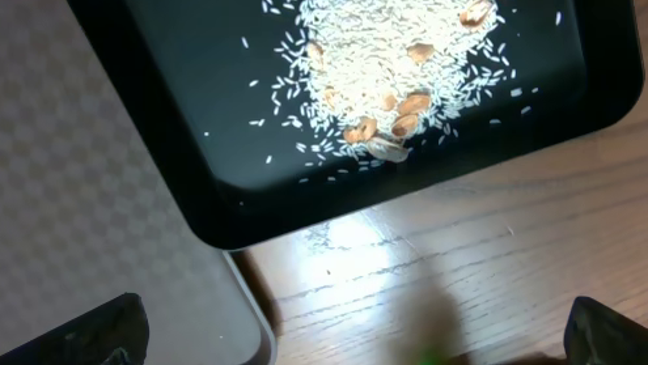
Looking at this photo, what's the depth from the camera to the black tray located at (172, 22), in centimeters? 26.2 cm
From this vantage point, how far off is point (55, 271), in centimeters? 33.4 cm
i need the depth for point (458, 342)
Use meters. 0.327 m
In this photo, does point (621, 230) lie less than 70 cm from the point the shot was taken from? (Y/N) Y
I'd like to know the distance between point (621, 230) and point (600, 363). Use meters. 0.264 m
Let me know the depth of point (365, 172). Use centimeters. 28.1 cm
